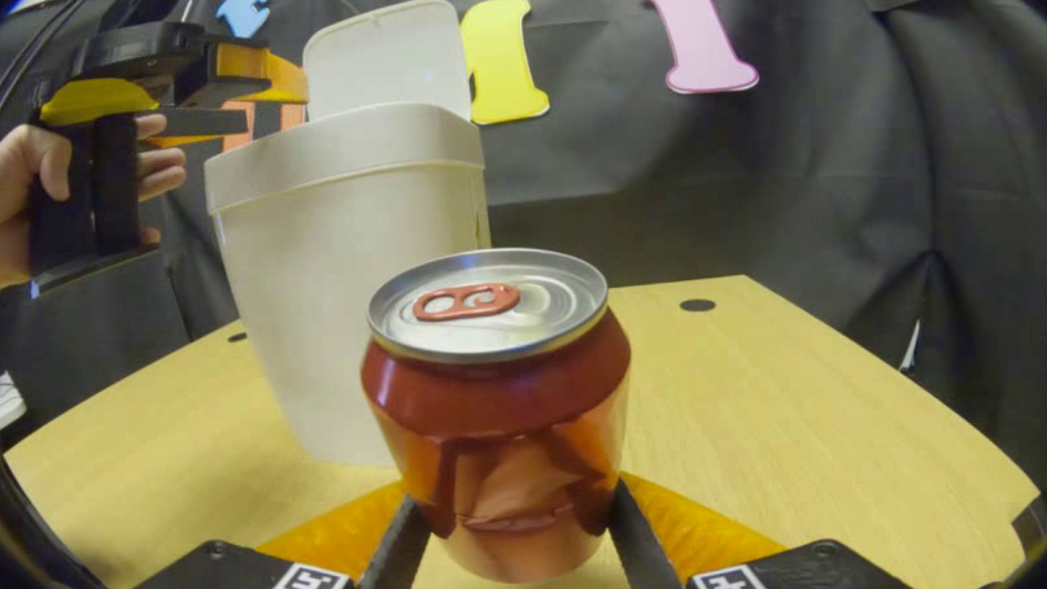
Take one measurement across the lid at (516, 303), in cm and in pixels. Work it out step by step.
True size ≈ 5.4 cm
Opposite edges: (368, 313), (606, 297)
Size in pixels = √((606 − 368)² + (313 − 297)²) = 239 px
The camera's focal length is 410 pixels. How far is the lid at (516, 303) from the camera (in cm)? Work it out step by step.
Distance from the camera = focal length × true size / size in pixels = 410 × 5.4 / 239 = 9.3 cm
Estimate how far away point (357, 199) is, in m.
0.238
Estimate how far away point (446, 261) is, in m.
0.111
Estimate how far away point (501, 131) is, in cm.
67.6
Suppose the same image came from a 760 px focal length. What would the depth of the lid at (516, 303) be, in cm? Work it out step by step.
Distance from the camera = focal length × true size / size in pixels = 760 × 5.4 / 239 = 17.2 cm
